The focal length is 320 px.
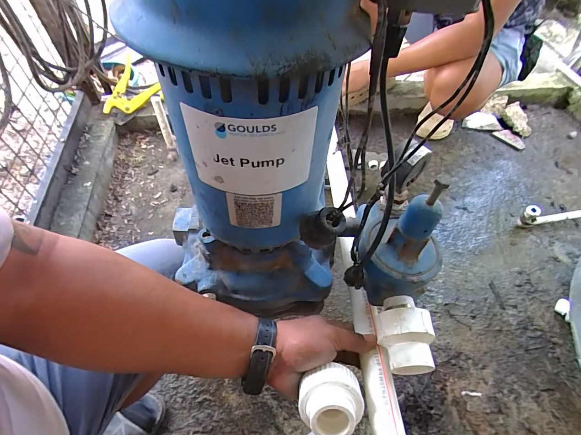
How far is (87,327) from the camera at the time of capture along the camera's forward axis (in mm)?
269

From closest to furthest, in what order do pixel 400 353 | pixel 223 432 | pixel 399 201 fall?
pixel 400 353 → pixel 399 201 → pixel 223 432

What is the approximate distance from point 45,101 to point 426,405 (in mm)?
1195

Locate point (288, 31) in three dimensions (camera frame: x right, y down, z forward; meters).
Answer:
(-0.001, -0.097, 0.168)

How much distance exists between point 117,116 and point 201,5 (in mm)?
1075

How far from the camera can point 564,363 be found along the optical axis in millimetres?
708

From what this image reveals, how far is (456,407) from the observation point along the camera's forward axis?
2.145 feet

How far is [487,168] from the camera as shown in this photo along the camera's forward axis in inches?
41.34

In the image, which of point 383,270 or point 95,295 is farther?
point 383,270

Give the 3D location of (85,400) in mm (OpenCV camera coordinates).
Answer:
(-243, 217, 382)

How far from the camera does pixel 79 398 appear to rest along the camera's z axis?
37.9cm

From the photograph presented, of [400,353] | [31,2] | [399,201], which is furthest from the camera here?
[31,2]

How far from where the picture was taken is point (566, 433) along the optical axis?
62.9cm

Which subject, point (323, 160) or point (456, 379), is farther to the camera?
point (456, 379)

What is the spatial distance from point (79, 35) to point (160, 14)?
3.402ft

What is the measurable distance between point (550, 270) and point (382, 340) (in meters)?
0.762

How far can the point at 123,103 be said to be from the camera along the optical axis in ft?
3.473

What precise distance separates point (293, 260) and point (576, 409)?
28.52 inches

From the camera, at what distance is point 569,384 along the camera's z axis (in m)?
0.682

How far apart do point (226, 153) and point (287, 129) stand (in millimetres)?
49

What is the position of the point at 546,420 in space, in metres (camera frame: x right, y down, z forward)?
(0.510, 0.405, 0.641)

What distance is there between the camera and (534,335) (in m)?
0.740

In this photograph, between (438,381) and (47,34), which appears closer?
(438,381)
